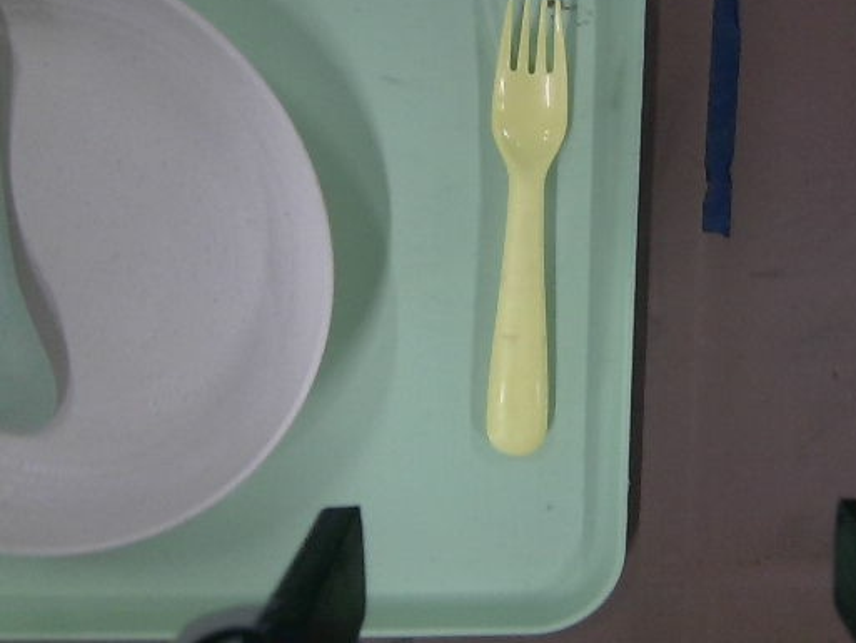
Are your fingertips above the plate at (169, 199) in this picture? No.
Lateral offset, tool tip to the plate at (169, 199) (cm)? The left-right offset of the plate at (169, 199) with respect to the end effector is 13.7 cm left.
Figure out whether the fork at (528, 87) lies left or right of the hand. Relative to the end effector, the fork at (528, 87) falls on the left.
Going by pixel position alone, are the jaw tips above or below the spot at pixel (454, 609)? The jaw tips appear above the spot at pixel (454, 609) in the shot.
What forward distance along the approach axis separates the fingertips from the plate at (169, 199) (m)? The axial distance from the jaws to the plate at (169, 199) is 0.105 m.
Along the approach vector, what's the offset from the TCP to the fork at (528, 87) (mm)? The forward offset of the fork at (528, 87) from the gripper's fingertips along the gripper's axis is 111 mm.
